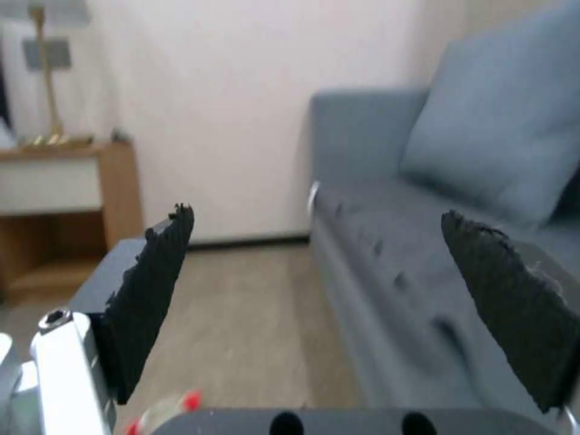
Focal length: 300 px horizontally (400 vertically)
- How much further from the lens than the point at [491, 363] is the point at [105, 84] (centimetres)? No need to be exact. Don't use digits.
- ninety-nine centimetres
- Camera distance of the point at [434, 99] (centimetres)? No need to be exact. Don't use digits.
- one hundred fourteen centimetres
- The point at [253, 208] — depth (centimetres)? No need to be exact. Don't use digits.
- one hundred forty-eight centimetres
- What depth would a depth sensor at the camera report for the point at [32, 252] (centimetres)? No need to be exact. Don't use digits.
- one hundred twenty centimetres
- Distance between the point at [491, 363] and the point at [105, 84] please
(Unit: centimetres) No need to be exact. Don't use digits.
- one hundred fifty-six centimetres
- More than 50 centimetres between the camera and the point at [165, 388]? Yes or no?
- yes
